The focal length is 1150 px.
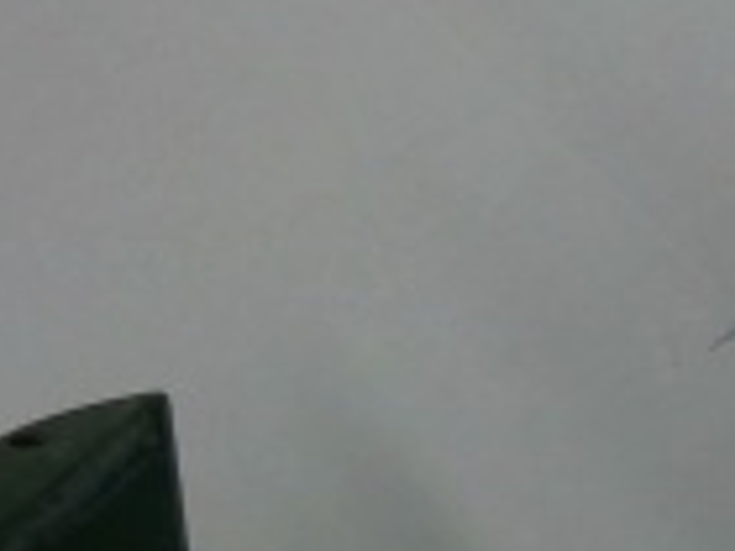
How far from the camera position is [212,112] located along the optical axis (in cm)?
17.8

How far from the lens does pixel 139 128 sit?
7.08 inches

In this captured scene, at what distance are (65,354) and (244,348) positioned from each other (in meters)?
0.02

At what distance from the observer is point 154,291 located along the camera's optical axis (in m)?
0.17

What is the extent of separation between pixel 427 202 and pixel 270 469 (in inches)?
1.66

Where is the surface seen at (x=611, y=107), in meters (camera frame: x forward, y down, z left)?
(0.161, -0.024, -0.035)

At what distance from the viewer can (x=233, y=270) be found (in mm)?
163

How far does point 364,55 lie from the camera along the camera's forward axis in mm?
176

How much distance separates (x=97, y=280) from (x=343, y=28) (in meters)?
0.05

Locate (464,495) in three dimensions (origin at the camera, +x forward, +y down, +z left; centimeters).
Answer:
(13.9, 2.7, -1.2)

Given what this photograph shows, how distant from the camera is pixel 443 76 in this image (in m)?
0.17

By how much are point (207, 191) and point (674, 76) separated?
6.8 centimetres

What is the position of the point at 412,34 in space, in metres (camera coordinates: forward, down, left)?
(0.177, -0.036, -0.008)

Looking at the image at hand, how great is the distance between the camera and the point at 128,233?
6.71 inches

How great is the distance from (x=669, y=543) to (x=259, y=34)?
100 millimetres

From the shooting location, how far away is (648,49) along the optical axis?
0.540 feet

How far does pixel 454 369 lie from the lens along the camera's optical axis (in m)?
0.15
